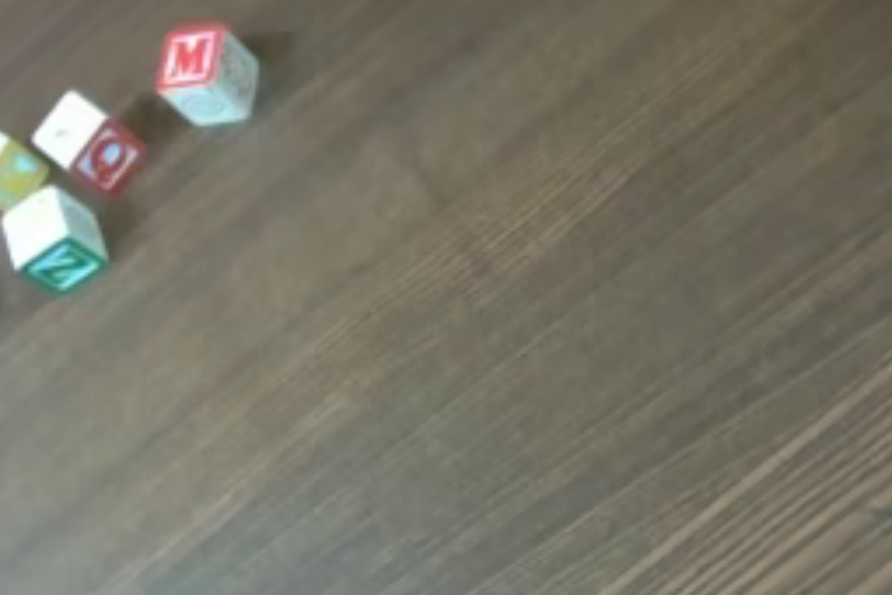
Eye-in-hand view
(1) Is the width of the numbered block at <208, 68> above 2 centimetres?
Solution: Yes
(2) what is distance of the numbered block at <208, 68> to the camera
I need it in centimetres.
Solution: 48.4 centimetres
